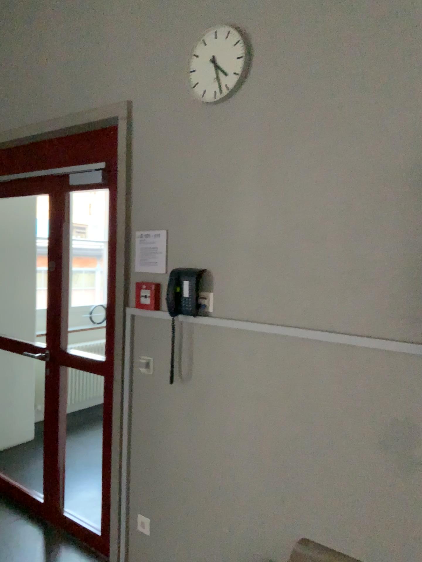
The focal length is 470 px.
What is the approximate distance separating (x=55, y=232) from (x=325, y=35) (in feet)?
6.26

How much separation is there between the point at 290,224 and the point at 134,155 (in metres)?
0.96

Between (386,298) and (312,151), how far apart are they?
616 millimetres

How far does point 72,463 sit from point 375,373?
115 inches

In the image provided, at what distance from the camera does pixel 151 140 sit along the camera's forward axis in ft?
7.58

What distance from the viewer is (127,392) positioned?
2.44 meters

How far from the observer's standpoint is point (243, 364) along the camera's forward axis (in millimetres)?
1997

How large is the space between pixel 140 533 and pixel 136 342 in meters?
0.98

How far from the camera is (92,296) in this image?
14.5 ft

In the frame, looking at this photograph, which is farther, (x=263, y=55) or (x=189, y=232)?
(x=189, y=232)

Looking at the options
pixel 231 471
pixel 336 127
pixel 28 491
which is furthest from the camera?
pixel 28 491

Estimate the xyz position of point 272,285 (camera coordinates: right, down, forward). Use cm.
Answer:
(25, 4, 190)

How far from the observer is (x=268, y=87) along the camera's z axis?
1.90 metres

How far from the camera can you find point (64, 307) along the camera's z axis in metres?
2.92

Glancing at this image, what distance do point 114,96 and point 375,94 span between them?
139 centimetres

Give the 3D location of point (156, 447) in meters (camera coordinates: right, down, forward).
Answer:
(-0.27, 0.86, 2.33)

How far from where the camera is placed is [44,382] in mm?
2936

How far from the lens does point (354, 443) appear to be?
5.59 feet

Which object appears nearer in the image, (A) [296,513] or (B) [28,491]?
(A) [296,513]

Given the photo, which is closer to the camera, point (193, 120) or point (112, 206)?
point (193, 120)

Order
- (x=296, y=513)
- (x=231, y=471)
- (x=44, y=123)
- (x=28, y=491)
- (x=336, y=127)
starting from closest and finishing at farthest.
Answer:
1. (x=336, y=127)
2. (x=296, y=513)
3. (x=231, y=471)
4. (x=44, y=123)
5. (x=28, y=491)

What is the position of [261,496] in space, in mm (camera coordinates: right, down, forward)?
(213, 918, 1948)

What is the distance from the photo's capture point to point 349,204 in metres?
1.70
